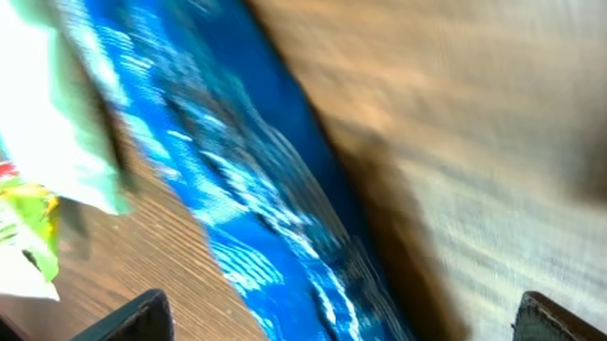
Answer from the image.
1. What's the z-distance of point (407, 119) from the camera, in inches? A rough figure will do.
5 inches.
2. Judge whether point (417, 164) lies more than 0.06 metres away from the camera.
Yes.
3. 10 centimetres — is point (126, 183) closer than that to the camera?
No.
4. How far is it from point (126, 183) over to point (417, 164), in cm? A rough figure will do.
16 centimetres.
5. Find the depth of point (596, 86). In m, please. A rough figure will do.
0.09 metres.
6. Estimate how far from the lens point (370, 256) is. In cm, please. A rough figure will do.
14 centimetres.
